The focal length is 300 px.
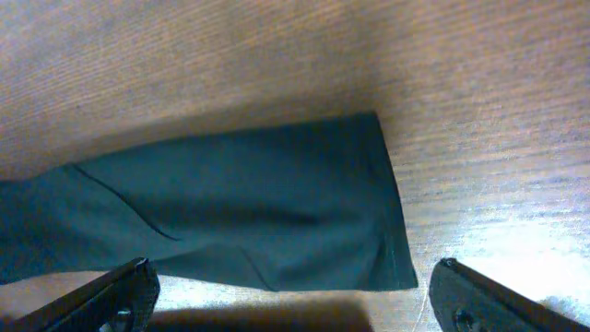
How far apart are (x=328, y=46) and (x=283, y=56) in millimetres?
23

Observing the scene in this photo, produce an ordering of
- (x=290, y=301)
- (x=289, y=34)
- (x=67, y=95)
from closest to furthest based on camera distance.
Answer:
(x=289, y=34) < (x=290, y=301) < (x=67, y=95)

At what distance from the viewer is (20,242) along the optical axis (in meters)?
0.23

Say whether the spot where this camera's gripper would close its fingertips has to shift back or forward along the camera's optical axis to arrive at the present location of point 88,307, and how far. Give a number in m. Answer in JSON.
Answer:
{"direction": "back", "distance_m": 0.029}

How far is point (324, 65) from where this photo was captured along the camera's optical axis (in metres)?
0.15

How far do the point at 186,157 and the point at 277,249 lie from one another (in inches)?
2.94

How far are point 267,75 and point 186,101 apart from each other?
0.172 feet

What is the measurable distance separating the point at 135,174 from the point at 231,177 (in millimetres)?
68

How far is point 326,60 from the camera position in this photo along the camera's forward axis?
0.14m

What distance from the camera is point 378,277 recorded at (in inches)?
5.96

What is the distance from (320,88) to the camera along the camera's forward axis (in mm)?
148

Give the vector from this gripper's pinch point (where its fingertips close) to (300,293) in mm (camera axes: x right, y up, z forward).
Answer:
(5, -38, 75)

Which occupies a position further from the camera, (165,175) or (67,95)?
(67,95)

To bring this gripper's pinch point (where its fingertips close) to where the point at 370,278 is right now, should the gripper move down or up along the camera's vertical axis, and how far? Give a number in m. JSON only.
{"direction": "down", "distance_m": 0.023}

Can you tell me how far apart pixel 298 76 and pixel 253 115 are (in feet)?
0.10

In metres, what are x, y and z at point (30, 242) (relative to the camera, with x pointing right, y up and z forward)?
(-0.203, -0.060, 0.230)

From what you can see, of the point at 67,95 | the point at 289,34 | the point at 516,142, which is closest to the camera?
the point at 516,142

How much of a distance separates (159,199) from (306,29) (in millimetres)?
131

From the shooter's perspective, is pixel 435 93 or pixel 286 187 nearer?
pixel 435 93

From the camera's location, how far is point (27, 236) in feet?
0.75

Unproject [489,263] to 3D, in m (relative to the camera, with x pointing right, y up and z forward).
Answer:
(0.091, -0.045, 0.137)

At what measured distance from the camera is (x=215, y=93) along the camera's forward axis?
16.6 cm

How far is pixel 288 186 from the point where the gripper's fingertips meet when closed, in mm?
65

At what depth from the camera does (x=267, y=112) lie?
15.8 cm

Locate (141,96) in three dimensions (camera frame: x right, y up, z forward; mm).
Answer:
(-92, 42, 182)

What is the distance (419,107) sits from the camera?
135mm

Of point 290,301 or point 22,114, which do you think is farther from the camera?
point 22,114
